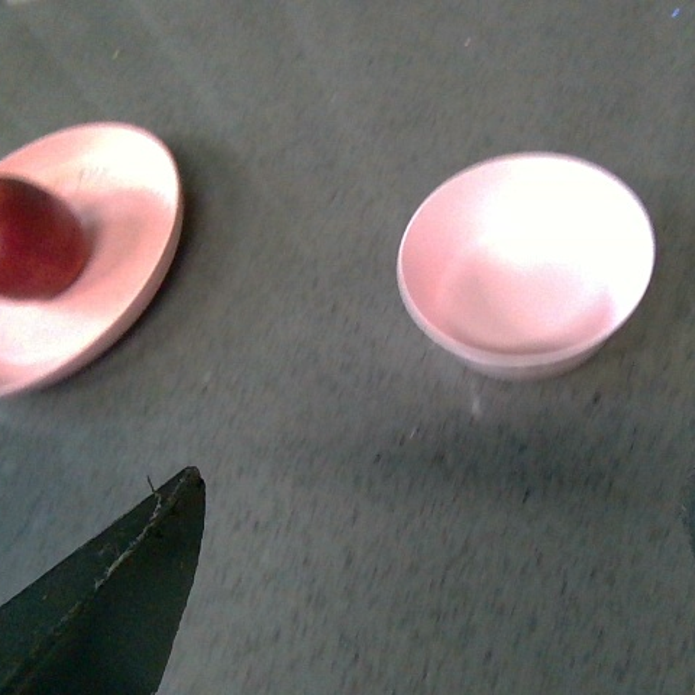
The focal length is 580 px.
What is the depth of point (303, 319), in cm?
33.4
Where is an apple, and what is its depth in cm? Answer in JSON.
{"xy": [10, 238], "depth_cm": 34.4}
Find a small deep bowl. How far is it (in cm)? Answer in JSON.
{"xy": [529, 254], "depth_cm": 31.7}
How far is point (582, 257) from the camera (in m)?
0.303
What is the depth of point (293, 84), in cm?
44.4
